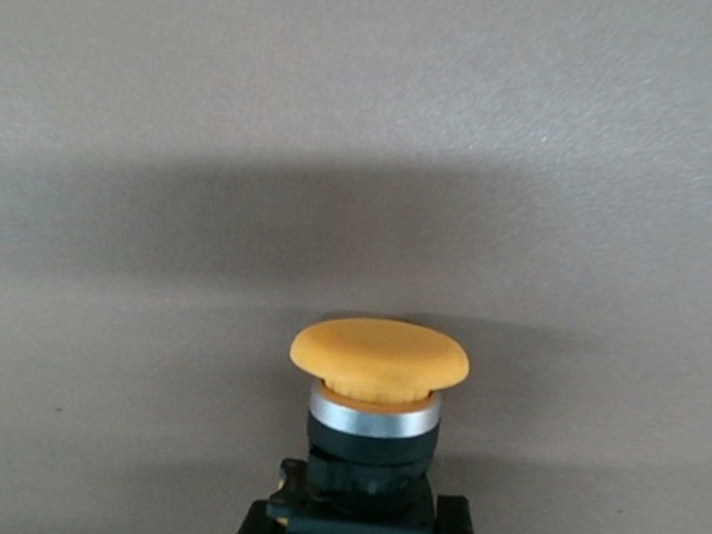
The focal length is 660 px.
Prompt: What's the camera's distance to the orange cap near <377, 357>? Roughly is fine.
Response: 0.14 meters, roughly.

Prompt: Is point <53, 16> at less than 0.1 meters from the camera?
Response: no

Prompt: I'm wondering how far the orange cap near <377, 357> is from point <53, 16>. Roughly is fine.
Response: I get 0.12 meters.

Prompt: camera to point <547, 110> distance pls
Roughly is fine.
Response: Depth: 0.16 meters.

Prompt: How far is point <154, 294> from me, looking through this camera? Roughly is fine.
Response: 0.18 meters or so.

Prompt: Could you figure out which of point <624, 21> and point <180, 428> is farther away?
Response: Point <180, 428>, it's more distant.

